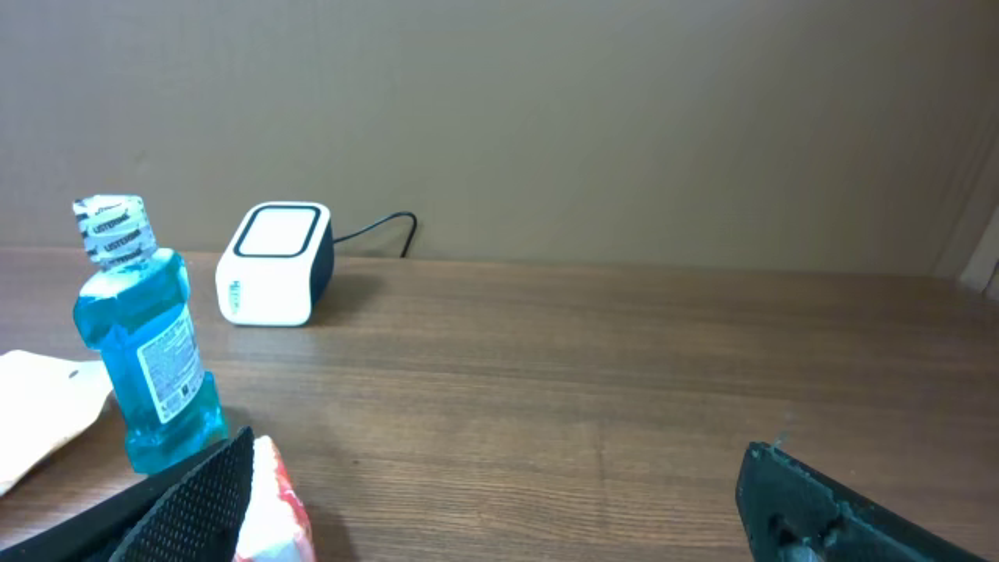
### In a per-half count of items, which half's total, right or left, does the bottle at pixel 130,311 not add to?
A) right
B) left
A

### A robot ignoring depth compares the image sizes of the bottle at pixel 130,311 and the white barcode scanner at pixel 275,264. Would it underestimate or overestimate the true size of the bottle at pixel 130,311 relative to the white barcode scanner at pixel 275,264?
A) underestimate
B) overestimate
B

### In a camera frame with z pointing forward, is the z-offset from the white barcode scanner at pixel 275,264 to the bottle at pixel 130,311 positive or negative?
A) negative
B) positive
A

